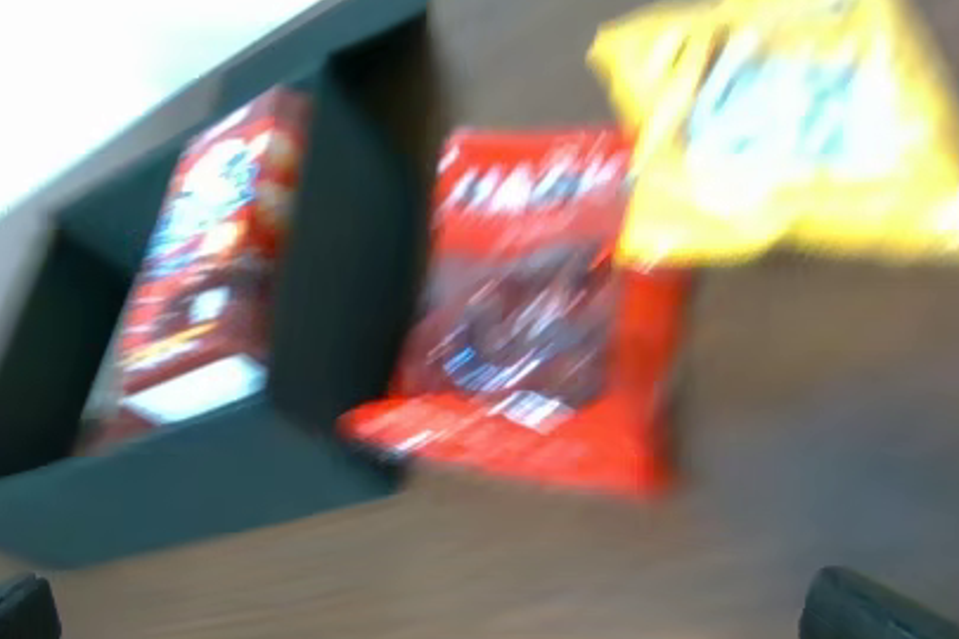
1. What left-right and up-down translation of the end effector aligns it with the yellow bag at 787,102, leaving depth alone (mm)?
Roughly 121 millimeters right and 40 millimeters up.
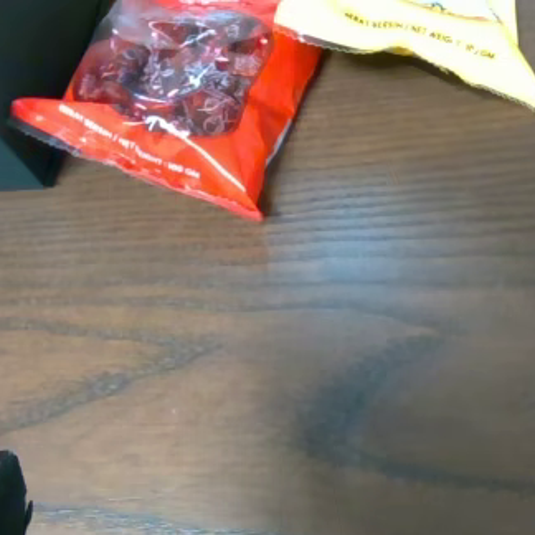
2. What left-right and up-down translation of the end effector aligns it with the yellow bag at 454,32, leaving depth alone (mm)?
Roughly 69 millimeters right and 78 millimeters up.
